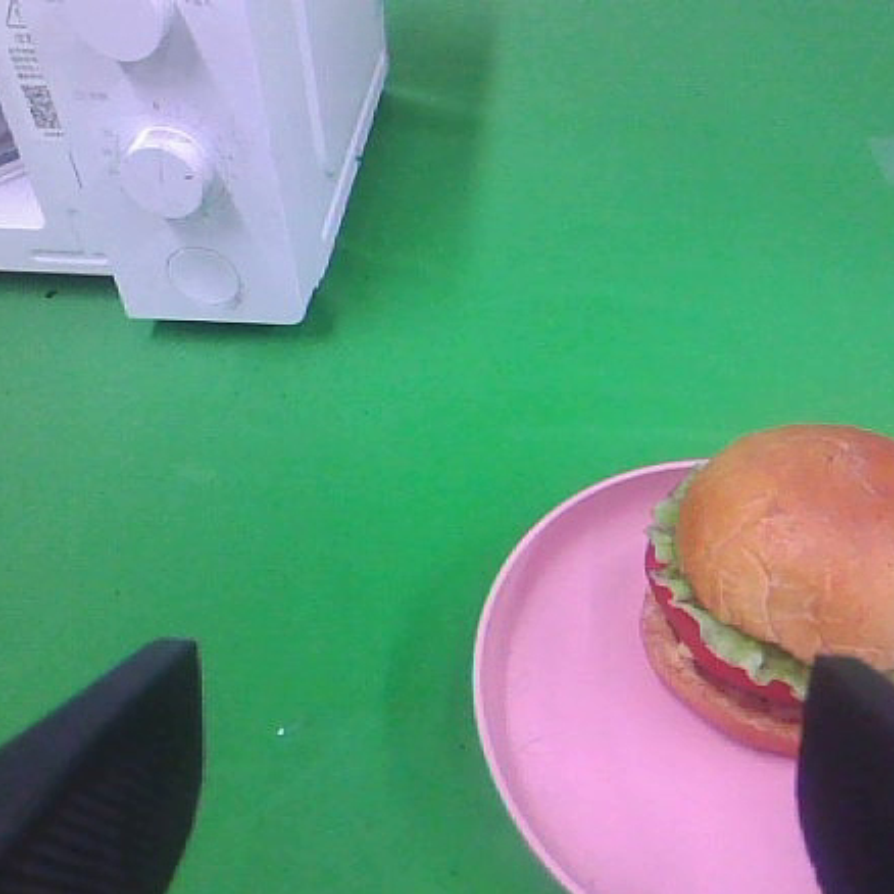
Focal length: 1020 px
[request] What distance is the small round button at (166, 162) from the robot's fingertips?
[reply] around 15.1 in
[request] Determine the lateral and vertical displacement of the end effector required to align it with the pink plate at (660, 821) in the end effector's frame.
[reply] right: 2.3 in and down: 7.4 in
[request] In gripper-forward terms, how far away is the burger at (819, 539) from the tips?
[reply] around 8.4 in
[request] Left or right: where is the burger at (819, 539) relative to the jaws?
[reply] right
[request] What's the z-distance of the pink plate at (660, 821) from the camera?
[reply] around 14.9 in
